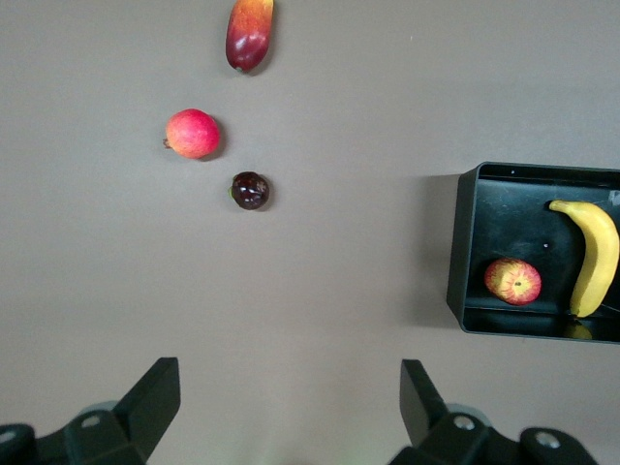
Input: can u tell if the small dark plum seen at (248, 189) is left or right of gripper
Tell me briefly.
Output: Hmm, left.
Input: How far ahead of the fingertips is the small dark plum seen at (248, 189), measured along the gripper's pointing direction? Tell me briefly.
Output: Roughly 42.4 cm.
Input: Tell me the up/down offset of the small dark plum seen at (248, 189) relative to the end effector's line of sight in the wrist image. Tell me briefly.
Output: Target offset 9.8 cm up.
